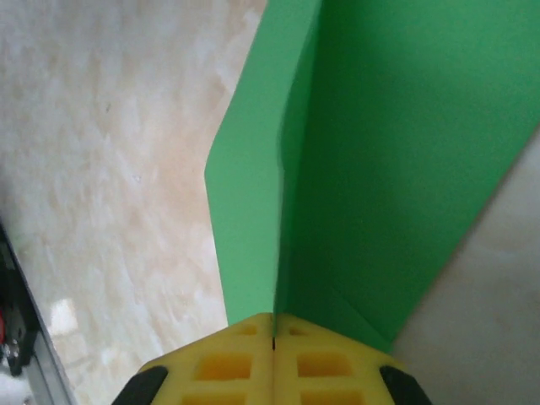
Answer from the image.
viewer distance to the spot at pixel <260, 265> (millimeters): 124
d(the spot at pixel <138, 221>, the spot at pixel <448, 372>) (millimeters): 156
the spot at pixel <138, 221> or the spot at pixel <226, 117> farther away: spot at pixel <138, 221>
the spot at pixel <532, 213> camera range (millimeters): 74
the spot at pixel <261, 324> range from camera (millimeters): 83
